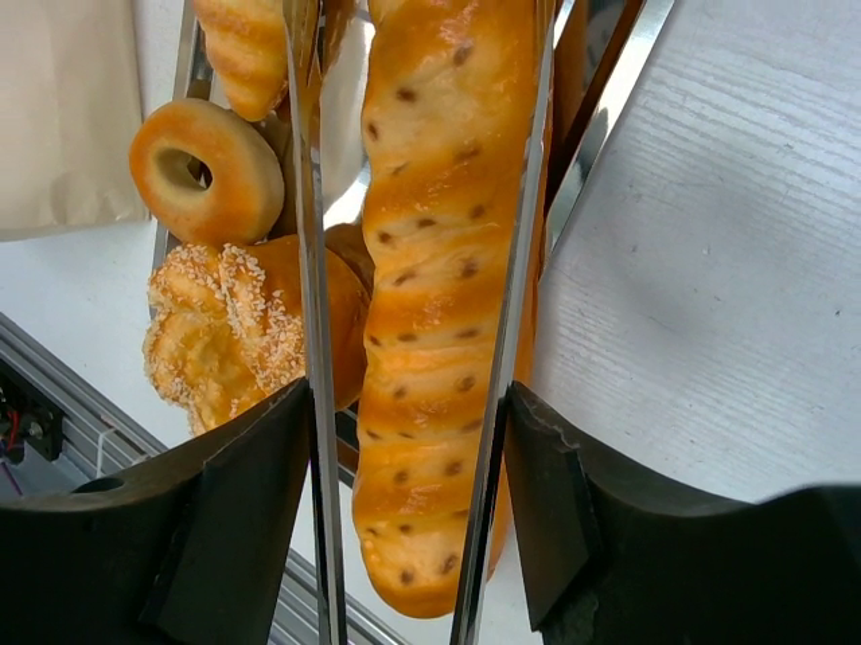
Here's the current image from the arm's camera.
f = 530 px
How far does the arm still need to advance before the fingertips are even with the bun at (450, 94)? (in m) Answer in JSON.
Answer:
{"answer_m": 0.116}
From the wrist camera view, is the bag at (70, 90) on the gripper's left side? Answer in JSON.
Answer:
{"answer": true}
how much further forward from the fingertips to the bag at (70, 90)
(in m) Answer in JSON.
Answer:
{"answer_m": 0.221}
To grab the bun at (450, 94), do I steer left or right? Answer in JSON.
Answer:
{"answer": "right"}
